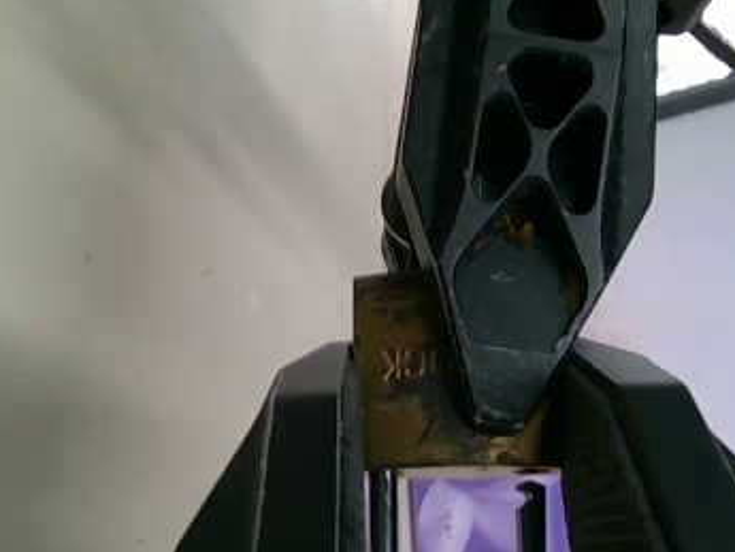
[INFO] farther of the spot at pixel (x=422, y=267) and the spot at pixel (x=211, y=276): The spot at pixel (x=211, y=276).
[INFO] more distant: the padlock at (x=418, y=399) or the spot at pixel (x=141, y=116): The spot at pixel (x=141, y=116).
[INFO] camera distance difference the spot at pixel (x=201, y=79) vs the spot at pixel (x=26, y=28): 0.079 metres.
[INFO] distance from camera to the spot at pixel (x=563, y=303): 0.090 metres.
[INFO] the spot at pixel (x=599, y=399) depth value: 0.079 metres.
